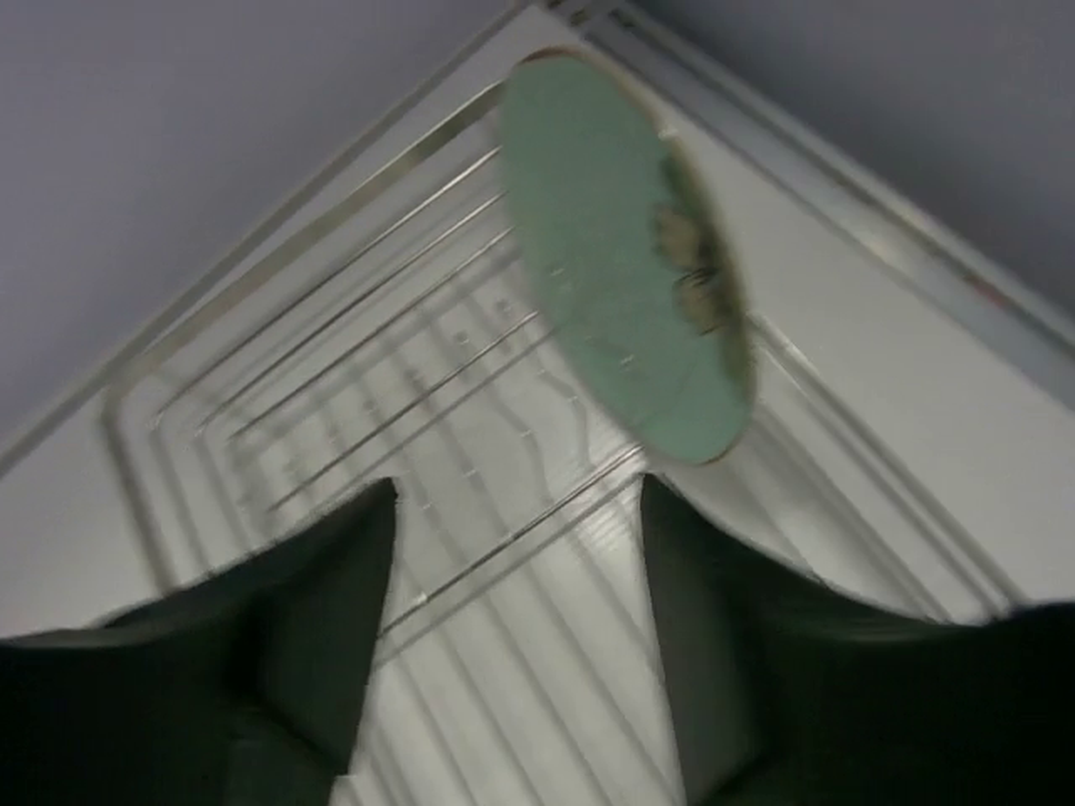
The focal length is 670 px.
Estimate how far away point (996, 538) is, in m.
0.332
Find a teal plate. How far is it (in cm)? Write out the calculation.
Position in the image: (568, 121)
Endpoints: (539, 52), (710, 461)
Size in the image = sqrt((710 - 539)^2 + (461 - 52)^2) = 443 px
Real size: about 19.3 cm
Depth = focal length * real size / size in the image = 670 * 19.3 / 443 = 29.2 cm
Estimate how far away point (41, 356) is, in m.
0.510
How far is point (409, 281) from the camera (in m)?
0.488
